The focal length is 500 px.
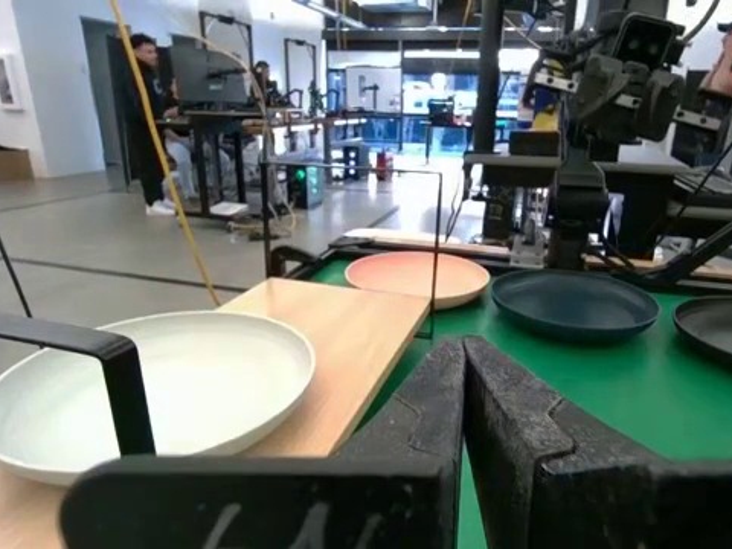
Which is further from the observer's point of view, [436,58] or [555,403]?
[436,58]

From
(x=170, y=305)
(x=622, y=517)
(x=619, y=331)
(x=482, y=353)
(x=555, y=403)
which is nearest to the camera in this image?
(x=622, y=517)

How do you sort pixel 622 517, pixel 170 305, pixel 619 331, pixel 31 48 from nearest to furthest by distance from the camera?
pixel 622 517 → pixel 619 331 → pixel 170 305 → pixel 31 48

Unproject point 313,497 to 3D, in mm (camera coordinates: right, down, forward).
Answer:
(-4, 16, 35)

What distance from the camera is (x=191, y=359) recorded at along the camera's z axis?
41.2 centimetres

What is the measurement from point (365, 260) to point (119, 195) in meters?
5.343

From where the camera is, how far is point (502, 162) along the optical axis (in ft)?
3.454

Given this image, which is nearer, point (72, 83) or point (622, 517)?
point (622, 517)

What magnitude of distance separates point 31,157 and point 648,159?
6.459 metres

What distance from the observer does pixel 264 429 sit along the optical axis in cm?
30.5

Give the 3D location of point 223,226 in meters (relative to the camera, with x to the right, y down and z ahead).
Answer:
(-1.216, -0.415, 4.420)

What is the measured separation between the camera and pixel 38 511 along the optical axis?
10.82 inches

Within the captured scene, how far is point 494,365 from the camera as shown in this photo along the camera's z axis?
8.6 centimetres

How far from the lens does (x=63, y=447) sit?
0.321 meters

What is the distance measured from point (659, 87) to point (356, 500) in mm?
518

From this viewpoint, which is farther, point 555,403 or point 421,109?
point 421,109

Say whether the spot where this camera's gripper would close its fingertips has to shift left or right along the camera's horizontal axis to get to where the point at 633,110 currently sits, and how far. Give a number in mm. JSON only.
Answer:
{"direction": "right", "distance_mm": 235}

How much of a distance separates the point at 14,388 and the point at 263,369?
0.159 metres

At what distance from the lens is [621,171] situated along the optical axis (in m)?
0.966

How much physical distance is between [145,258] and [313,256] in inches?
123.58

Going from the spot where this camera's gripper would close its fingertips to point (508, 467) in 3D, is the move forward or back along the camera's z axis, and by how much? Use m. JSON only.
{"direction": "back", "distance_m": 0.039}

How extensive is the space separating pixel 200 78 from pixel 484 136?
3390 millimetres

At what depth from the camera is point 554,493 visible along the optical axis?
0.171 ft

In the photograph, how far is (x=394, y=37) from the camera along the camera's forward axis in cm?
476.7

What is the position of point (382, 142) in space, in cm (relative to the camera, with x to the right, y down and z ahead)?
(17.2, -131.0, 492.8)

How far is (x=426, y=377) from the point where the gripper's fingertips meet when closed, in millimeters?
28

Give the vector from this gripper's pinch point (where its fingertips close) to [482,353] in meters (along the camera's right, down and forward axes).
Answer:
(0.001, -0.005, -0.015)
